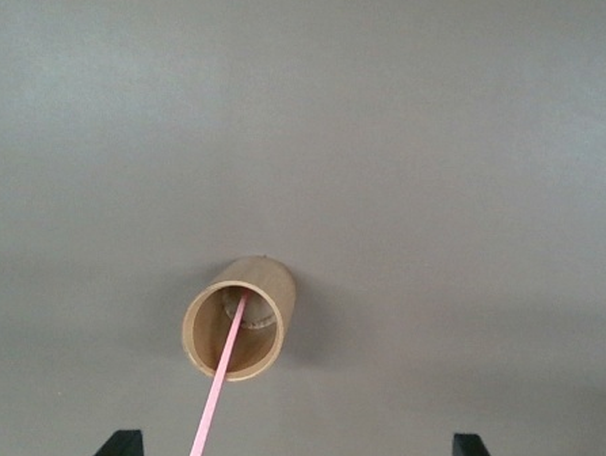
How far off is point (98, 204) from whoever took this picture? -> About 0.535 metres.
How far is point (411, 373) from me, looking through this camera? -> About 0.533 metres.
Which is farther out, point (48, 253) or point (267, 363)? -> Point (48, 253).
